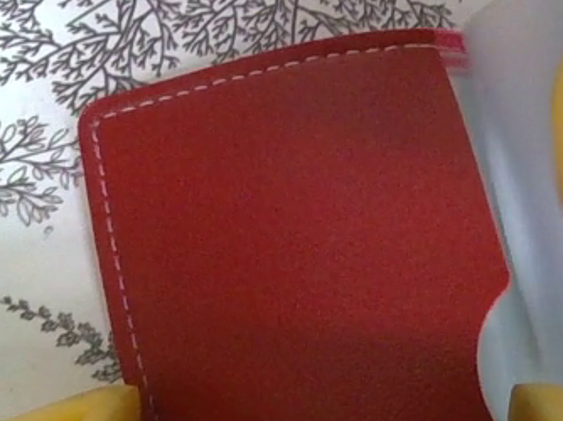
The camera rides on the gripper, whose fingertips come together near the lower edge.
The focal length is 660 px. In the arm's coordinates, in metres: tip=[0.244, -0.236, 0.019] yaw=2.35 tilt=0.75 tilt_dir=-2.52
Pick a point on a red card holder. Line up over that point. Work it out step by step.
Red card holder: at (302, 266)
Spot straight below the gripper: (324, 415)
Error right in the image ≈ -0.003 m
Error up in the image ≈ 0.021 m
Image right, in the arm's axes = (cos(yaw), sin(yaw)) = (cos(2.35), sin(2.35)) = (-0.703, 0.711)
Image up, in the arm's axes = (-sin(yaw), cos(yaw)) = (-0.711, -0.703)
Move = error right × image right + error up × image up = -0.003 × (-0.703, 0.711) + 0.021 × (-0.711, -0.703) = (-0.013, -0.017) m
Target = tip + move = (0.244, -0.236) + (-0.013, -0.017) = (0.231, -0.253) m
Length of the move = √((-0.013)² + (-0.017)²) = 0.021 m
Already lined up (within 0.02 m)? 0.021 ≥ 0.02, so no
